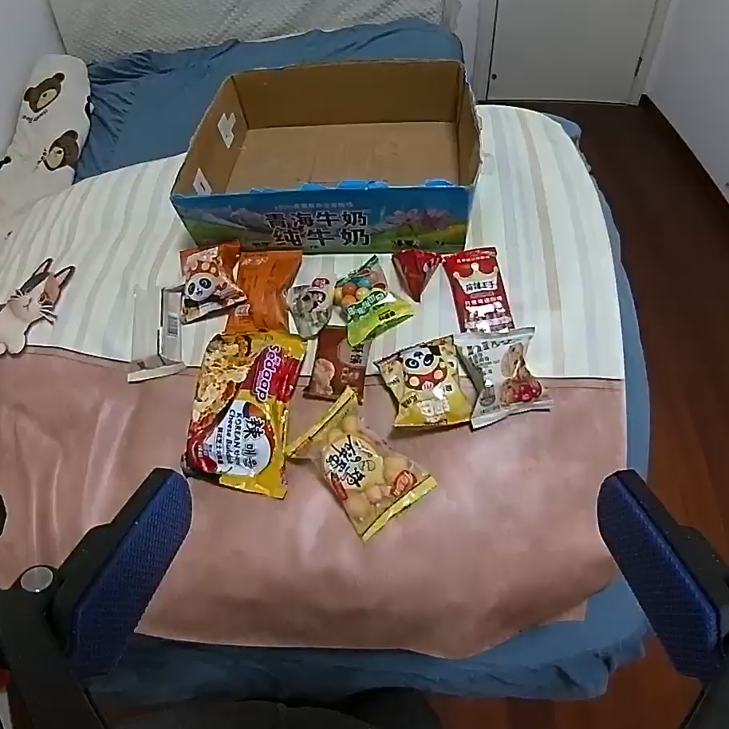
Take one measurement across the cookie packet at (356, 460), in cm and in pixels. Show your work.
True size ≈ 12.4 cm
Edge pixels: (321, 419), (400, 512)
Size in the image = √((400 − 321)² + (512 − 419)²) = 122 px
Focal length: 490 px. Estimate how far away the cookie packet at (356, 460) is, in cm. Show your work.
Depth = focal length × true size / size in the image = 490 × 12.4 / 122 = 49.8 cm
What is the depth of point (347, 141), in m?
0.680
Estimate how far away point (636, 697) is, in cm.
87.5
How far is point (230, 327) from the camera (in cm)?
54.6
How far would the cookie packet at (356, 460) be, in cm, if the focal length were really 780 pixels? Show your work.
Depth = focal length × true size / size in the image = 780 × 12.4 / 122 = 79.3 cm
